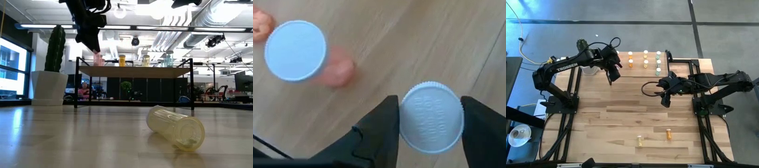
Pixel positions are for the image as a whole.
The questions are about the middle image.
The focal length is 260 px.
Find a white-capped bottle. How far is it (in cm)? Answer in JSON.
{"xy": [431, 117], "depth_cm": 9.6}
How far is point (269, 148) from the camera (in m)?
0.16
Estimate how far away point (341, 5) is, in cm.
17.2
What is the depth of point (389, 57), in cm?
16.6
